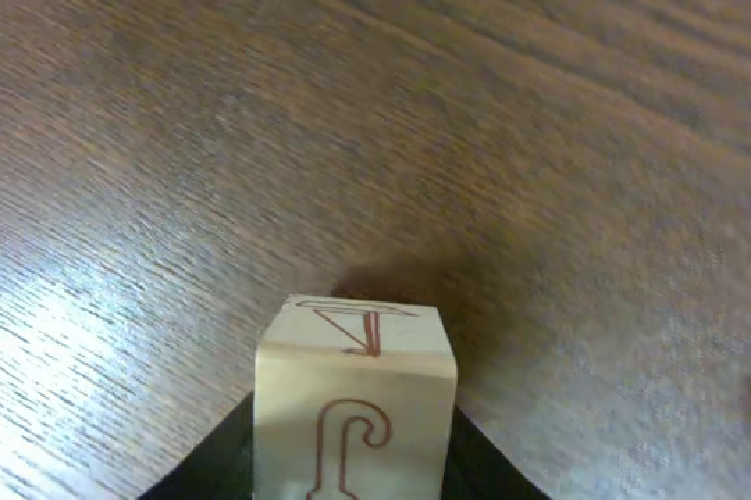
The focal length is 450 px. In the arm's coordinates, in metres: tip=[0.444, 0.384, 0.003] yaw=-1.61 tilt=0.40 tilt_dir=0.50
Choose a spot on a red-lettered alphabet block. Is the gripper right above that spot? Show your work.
Red-lettered alphabet block: pixel (356, 375)
Where the gripper would land: (344, 413)
Gap right in the picture ≈ 0.008 m
Gap up in the picture ≈ 0.018 m
Picture right, in the arm's axes = (cos(yaw), sin(yaw)) = (cos(-1.61), sin(-1.61)) = (-0.039, -0.999)
Picture up, in the arm's axes = (-sin(yaw), cos(yaw)) = (0.999, -0.039)
Move = gap right × picture right + gap up × picture up = 0.008 × (-0.039, -0.999) + 0.018 × (0.999, -0.039) = (0.018, -0.009) m
Goal = tip + move = (0.444, 0.384) + (0.018, -0.009) = (0.462, 0.375) m
Distance to move = √(0.018² + (-0.009)²) = 0.02012 m
Lined up (within 0.02 m)? 0.02012 ≥ 0.02, so no
